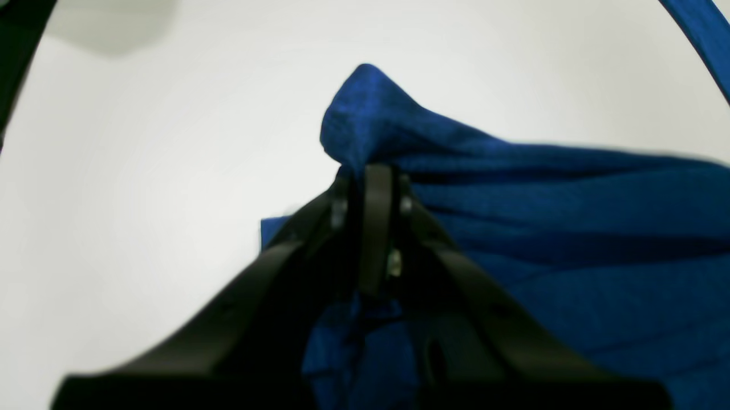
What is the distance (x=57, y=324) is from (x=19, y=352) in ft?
0.069

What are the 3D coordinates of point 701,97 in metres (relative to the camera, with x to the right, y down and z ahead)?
(0.277, -0.094, 0.254)

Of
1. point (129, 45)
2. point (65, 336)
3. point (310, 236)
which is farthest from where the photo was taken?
point (129, 45)

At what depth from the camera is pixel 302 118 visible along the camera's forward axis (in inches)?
8.31

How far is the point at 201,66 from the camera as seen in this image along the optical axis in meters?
0.216

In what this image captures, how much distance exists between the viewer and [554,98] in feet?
0.783

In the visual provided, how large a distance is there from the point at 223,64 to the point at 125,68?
0.064 metres

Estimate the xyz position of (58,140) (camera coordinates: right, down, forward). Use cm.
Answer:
(-19.5, -4.2, 19.0)

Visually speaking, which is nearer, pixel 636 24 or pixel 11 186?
pixel 11 186

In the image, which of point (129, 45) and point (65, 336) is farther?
point (129, 45)

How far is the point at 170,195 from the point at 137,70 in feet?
0.324

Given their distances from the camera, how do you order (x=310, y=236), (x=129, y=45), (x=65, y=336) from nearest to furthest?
(x=310, y=236), (x=65, y=336), (x=129, y=45)

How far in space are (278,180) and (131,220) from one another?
3.38 inches

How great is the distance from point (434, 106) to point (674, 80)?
0.217 m

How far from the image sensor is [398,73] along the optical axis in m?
0.231

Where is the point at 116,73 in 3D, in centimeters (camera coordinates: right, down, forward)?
(-17.4, -9.2, 20.8)

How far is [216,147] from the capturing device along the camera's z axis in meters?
0.198

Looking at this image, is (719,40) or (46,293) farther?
(719,40)

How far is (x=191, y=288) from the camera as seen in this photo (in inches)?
6.71

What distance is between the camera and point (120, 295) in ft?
0.544

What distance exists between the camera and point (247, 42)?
227 millimetres

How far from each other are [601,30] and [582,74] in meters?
0.060

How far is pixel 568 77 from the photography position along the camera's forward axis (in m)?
0.247
